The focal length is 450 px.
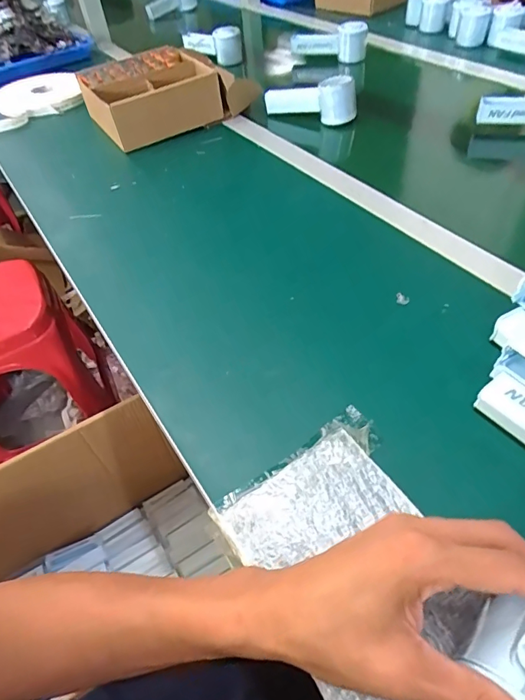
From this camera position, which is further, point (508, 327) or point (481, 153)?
point (481, 153)

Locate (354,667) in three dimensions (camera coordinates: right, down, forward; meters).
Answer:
(0.044, 0.151, 0.217)

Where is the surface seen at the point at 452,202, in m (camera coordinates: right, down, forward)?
(0.839, -0.654, 2.013)

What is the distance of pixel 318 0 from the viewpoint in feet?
4.010

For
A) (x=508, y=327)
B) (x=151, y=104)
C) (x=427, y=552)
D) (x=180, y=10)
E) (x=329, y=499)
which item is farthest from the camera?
(x=180, y=10)

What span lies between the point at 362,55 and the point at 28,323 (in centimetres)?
87.4

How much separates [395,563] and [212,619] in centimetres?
10.6

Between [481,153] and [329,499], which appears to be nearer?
[329,499]

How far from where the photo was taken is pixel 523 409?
1.122ft

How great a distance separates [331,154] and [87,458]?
27.20 inches

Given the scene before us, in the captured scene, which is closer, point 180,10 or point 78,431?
point 78,431

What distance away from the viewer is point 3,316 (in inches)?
36.49

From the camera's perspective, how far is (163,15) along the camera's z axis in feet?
4.058

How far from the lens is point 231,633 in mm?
245

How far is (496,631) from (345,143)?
29.18 inches

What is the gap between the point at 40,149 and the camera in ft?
2.588

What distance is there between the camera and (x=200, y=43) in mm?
988

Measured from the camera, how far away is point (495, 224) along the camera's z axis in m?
2.083

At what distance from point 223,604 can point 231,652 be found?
0.023 m

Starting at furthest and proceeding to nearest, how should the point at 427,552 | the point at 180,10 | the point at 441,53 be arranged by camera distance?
the point at 180,10
the point at 441,53
the point at 427,552

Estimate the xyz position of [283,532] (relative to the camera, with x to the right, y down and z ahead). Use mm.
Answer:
(15, 127, 317)

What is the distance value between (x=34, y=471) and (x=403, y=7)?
1271 mm

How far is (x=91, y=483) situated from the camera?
0.863 m
